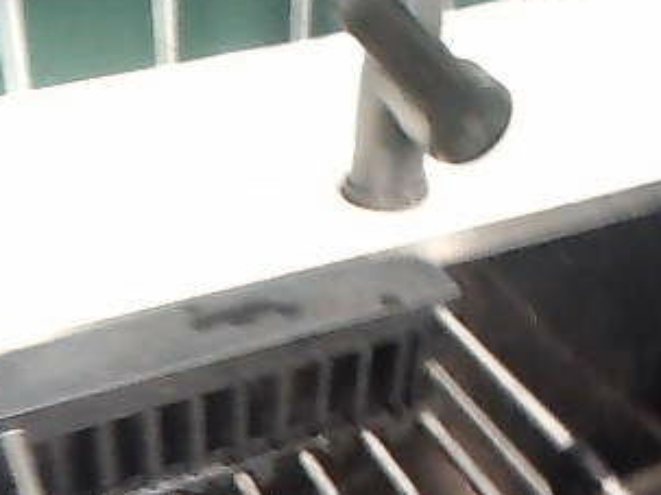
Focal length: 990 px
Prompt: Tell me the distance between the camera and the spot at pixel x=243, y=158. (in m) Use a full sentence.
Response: The camera sees the spot at pixel x=243, y=158 at a depth of 0.543 meters.

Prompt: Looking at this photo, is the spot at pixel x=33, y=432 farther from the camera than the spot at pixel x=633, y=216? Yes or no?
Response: No

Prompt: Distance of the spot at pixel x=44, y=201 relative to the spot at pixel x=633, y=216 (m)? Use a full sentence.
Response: Measured point to point, the spot at pixel x=633, y=216 and the spot at pixel x=44, y=201 are 0.297 meters apart.

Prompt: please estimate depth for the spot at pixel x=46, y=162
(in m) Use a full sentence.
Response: From where the picture was taken, the spot at pixel x=46, y=162 is about 0.489 meters away.

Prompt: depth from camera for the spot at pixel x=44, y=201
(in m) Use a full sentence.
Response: The camera sees the spot at pixel x=44, y=201 at a depth of 0.497 meters.

